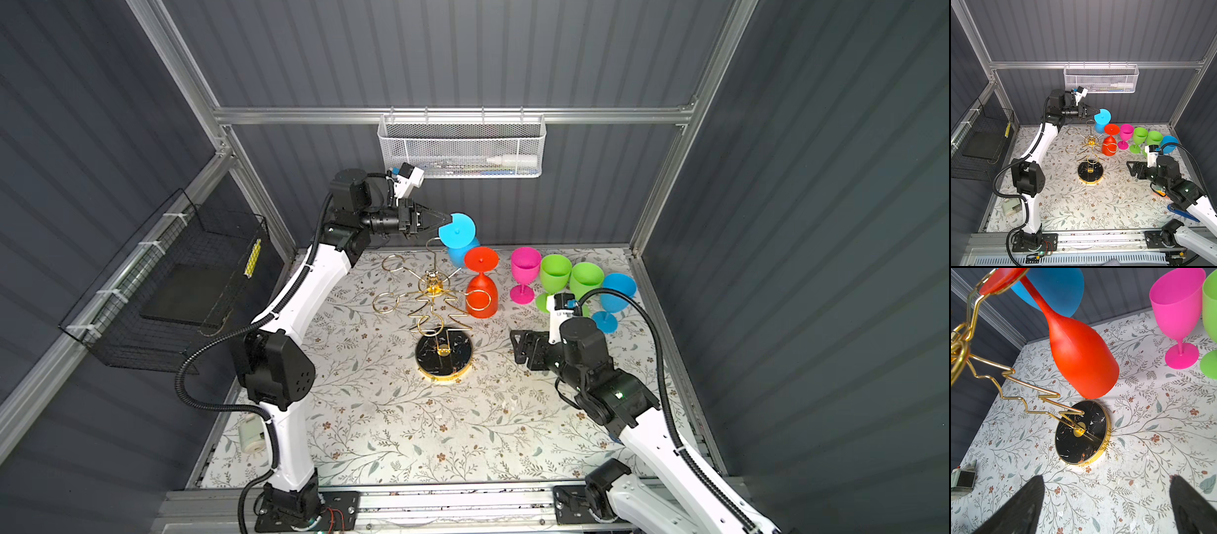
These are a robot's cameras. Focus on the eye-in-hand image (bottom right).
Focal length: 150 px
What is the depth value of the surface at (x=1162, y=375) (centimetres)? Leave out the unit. 34.8
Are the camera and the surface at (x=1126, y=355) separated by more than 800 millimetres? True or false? False
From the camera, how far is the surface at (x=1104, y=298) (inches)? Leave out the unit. 21.0
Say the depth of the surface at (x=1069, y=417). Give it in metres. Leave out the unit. 0.428
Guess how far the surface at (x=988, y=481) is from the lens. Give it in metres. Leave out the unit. 0.524
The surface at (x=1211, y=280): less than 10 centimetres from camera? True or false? False
